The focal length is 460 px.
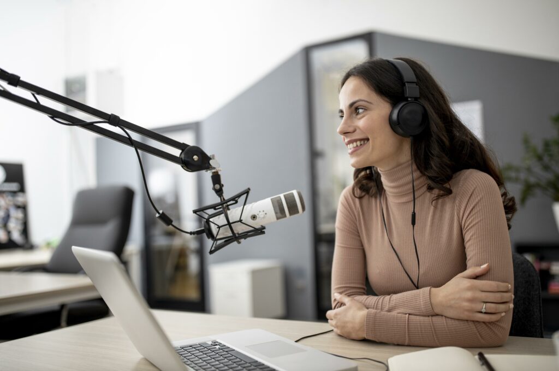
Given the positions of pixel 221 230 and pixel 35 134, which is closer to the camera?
pixel 221 230

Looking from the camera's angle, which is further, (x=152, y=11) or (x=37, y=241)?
(x=152, y=11)

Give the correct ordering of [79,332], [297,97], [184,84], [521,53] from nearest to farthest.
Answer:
[79,332] → [521,53] → [297,97] → [184,84]

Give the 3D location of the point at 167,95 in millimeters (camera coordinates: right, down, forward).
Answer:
(-1294, -1039, 5320)

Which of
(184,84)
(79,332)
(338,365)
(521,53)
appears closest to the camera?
(338,365)

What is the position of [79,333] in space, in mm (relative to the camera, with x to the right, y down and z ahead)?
(-519, 383, 1199)

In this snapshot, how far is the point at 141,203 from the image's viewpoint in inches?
218

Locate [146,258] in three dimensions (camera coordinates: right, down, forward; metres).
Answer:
(-1.59, 0.87, 5.51)

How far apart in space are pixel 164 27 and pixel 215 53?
79 cm

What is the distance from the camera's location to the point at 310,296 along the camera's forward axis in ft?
13.5

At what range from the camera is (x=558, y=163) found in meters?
3.34

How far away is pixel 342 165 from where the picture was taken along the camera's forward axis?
401 cm

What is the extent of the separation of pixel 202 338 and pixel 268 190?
3511 millimetres

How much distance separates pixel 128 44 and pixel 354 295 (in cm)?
495

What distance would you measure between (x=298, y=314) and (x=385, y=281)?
10.3 ft

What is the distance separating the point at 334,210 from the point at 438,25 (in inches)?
67.7

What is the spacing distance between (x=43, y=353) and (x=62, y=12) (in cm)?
471

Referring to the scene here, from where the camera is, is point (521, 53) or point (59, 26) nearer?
point (521, 53)

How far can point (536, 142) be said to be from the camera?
3.51 meters

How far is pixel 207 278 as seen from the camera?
5117 mm

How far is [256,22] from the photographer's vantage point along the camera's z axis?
15.0 feet

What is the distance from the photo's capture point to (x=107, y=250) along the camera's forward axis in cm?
241

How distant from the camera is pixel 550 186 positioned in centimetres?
331
